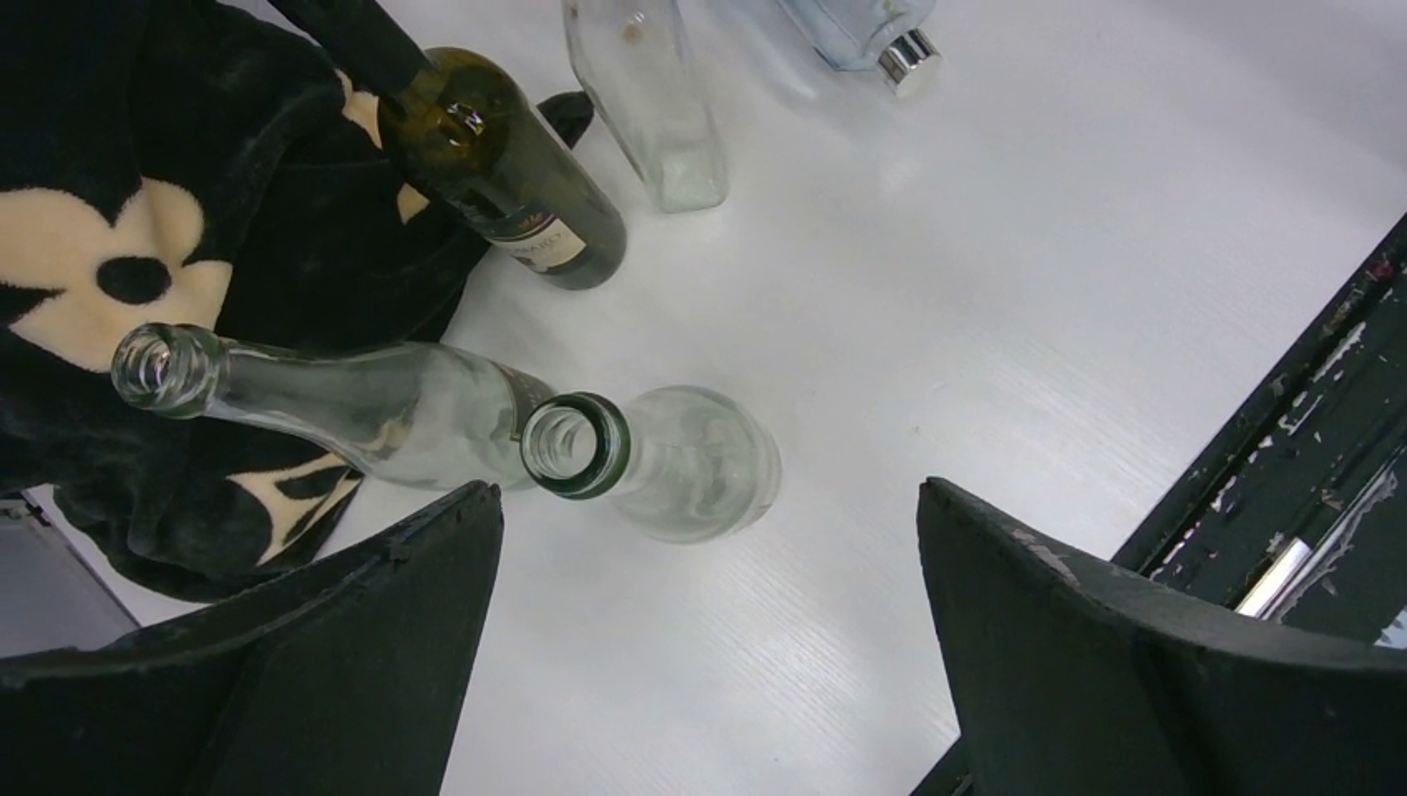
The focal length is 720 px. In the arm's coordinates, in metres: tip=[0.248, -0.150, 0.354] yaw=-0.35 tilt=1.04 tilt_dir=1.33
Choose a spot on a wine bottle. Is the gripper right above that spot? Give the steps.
Wine bottle: pixel (412, 407)
Going straight down, the gripper lands at: (810, 500)
Offset right in the picture ≈ -0.174 m
Offset up in the picture ≈ 0.045 m
Picture right, in the arm's axes = (cos(yaw), sin(yaw)) = (cos(-0.35), sin(-0.35)) = (0.939, -0.343)
Picture up, in the arm's axes = (-sin(yaw), cos(yaw)) = (0.343, 0.939)
Move = offset right × picture right + offset up × picture up = -0.174 × (0.939, -0.343) + 0.045 × (0.343, 0.939) = (-0.148, 0.102) m
Goal = tip + move = (0.248, -0.150) + (-0.148, 0.102) = (0.100, -0.048) m
Distance to move = √((-0.148)² + 0.102²) = 0.180 m
Lined up (within 0.02 m)? 0.180 ≥ 0.02, so no
